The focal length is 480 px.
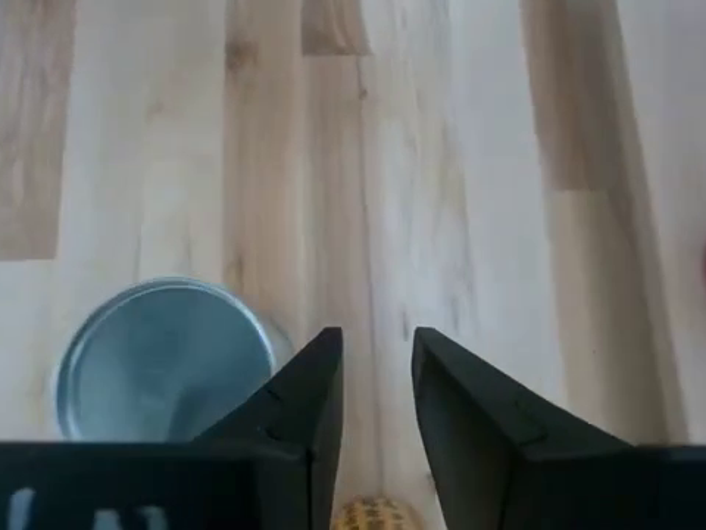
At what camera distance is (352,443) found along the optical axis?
0.233m

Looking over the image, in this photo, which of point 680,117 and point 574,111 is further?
point 574,111

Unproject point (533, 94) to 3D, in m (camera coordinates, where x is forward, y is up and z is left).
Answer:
(0.277, 0.097, -0.103)

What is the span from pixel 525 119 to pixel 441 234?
0.084 m

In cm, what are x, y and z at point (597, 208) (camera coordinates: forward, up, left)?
(26.6, 3.1, -13.3)

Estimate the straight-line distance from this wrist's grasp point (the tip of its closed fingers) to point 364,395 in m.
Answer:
0.137

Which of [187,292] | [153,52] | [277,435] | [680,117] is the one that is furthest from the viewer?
[153,52]

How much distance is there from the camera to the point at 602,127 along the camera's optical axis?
27.6cm

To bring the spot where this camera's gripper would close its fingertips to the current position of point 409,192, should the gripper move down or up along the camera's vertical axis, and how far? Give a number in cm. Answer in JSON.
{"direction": "up", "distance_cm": 5.9}

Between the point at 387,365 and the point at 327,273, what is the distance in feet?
0.185

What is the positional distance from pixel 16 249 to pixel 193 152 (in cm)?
10.4

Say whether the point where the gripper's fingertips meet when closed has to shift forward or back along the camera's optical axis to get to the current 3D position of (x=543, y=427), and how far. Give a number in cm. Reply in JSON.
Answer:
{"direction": "back", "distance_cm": 4.6}

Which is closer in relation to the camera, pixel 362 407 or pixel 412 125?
pixel 362 407

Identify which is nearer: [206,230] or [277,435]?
[277,435]

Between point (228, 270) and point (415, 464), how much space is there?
0.442ft

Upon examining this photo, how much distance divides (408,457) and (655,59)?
0.226m

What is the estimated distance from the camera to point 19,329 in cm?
23.3

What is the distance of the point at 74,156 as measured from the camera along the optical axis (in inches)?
9.97

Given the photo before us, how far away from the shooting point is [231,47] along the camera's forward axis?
272mm

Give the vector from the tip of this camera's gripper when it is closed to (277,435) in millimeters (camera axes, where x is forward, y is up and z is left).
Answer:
(-49, -2, 16)

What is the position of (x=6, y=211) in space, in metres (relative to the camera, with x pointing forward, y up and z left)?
(0.245, 0.028, 0.184)

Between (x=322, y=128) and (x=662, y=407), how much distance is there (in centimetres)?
22.9

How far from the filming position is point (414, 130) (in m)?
0.268

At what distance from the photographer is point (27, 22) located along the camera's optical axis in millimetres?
267

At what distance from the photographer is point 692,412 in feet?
0.661

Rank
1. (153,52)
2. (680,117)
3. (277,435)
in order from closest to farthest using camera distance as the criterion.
(277,435)
(680,117)
(153,52)

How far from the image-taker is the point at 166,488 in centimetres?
3.4
